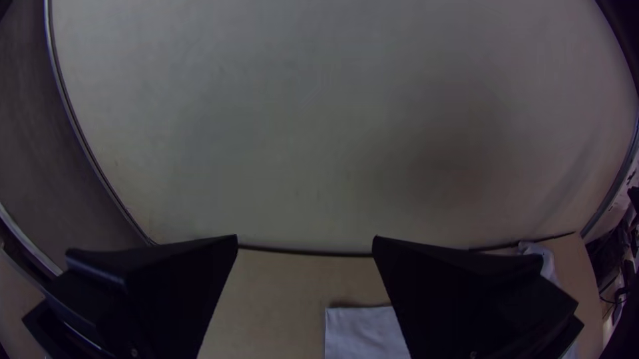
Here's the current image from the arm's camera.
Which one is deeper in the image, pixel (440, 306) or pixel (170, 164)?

Pixel (170, 164)

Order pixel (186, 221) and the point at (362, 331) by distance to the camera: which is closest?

The point at (362, 331)

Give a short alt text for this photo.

A wide-angle view past two black gripper fingers, with a large pale surface above and light cloth on a tan surface below.

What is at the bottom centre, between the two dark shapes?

It looks like a piece of pale, whitish-grey cloth.

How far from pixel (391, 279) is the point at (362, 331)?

28.8 cm

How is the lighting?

The lighting is rather dim, with soft shadows on the large pale surface.

